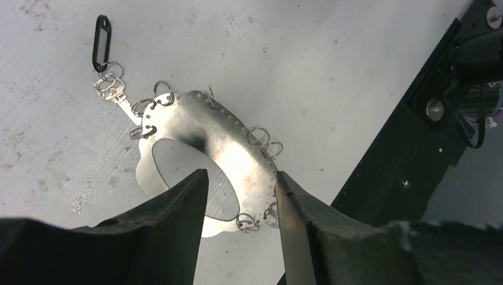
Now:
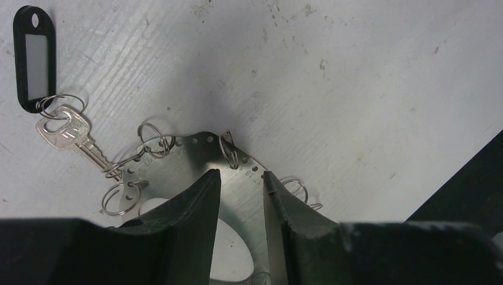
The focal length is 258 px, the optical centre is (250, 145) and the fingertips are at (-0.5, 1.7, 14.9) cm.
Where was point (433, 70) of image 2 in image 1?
[338, 54]
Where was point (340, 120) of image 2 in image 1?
[284, 85]
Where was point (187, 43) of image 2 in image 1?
[183, 38]
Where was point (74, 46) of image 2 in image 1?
[120, 39]
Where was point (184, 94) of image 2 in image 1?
[181, 67]
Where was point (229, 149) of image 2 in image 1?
[211, 103]
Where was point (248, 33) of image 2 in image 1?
[217, 32]
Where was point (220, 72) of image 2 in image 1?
[202, 54]
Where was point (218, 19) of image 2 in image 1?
[200, 25]
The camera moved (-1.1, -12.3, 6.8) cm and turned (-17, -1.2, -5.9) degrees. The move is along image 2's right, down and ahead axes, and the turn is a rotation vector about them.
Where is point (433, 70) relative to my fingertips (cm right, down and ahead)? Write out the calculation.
In image 1: (338, 54)
Lens distortion: small
Without the rotation = (338, 54) rotated by (17, 1.2, 5.9) degrees = (374, -34)
Shift in y = -34 - 70 = -104 px
Pixels from centre = -34 - 145 = -179 px
Depth = (focal length * move down - pixels from centre * move ahead) / shift = (258 * (-12.3) - (-179) * 6.8) / (-104) = (-3173.4 - (-1217.2)) / (-104) = -1956.2 / (-104) = 18.8 cm
Right of the camera ≈ 13.6 cm
Down from the camera ≈ -5.5 cm
Offset = (right, down, depth) - fingertips = (13.6, -5.5, 18.8) - (-0.5, 1.7, 14.9) = (14.1, -7.2, 3.9) cm
Would the fingertips close on that exact spot? no
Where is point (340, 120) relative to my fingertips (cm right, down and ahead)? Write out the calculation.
In image 1: (284, 85)
Lens distortion: small
Without the rotation = (284, 85) rotated by (17, 1.2, 5.9) degrees = (305, 0)
Shift in y = 0 - 120 = -120 px
Pixels from centre = 0 - 145 = -145 px
Depth = (focal length * move down - pixels from centre * move ahead) / shift = (258 * (-12.3) - (-145) * 6.8) / (-120) = (-3173.4 - (-986)) / (-120) = -2187.4 / (-120) = 18.2 cm
Right of the camera = (x - centre x) * depth / focal length = (340 - 250) * 18.2 / 258 = 6.3 cm
Down from the camera = (y - centre y) * depth / focal length = (120 - 145) * 18.2 / 258 = -1.8 cm
Offset = (right, down, depth) - fingertips = (6.3, -1.8, 18.2) - (-0.5, 1.7, 14.9) = (6.8, -3.5, 3.3) cm
Would the fingertips close on that exact spot? no
